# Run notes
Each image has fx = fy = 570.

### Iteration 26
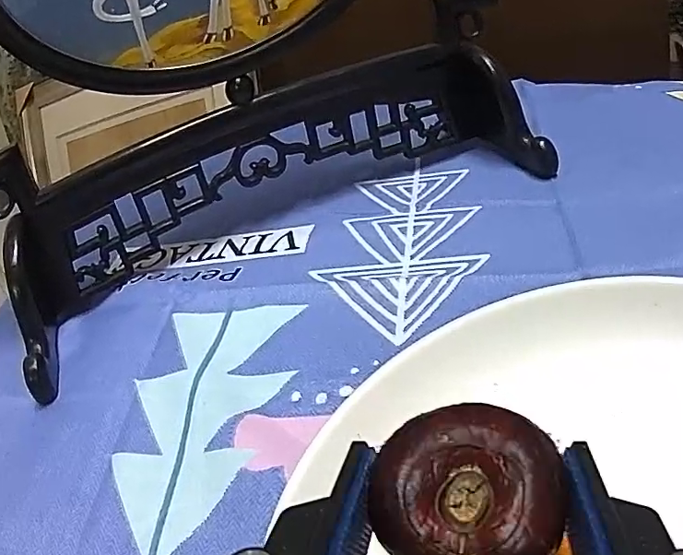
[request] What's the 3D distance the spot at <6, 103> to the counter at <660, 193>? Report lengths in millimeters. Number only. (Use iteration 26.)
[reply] 1448

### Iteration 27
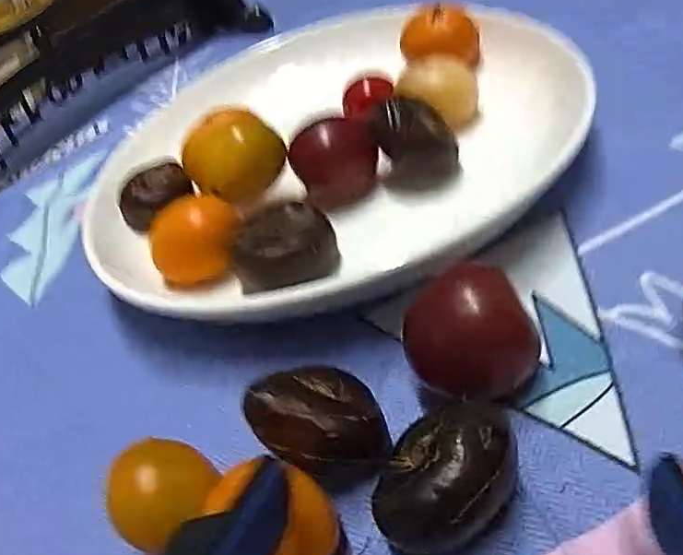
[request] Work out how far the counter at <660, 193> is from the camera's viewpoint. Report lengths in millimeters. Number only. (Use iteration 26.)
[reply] 337

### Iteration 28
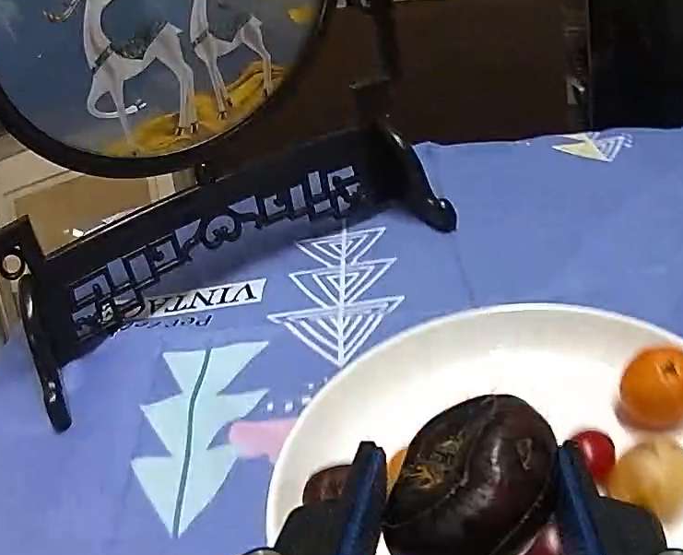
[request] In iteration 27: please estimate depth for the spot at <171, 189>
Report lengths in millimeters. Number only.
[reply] 274
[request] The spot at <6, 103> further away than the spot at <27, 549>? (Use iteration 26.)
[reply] yes
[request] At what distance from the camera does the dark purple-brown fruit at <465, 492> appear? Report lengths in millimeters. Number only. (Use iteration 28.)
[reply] 97
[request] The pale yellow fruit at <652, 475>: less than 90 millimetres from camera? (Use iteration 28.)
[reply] no
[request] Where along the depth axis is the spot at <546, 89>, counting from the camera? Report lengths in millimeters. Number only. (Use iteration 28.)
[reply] 1121
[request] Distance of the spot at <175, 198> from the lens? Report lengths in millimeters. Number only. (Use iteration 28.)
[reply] 455
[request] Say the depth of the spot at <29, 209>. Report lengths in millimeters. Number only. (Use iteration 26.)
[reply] 334
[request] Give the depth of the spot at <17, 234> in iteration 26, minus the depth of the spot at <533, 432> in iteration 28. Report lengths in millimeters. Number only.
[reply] 219
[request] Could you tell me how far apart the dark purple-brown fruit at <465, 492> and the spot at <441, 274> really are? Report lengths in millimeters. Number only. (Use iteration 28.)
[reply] 362
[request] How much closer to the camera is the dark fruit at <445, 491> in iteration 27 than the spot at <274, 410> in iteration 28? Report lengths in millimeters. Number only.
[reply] 236
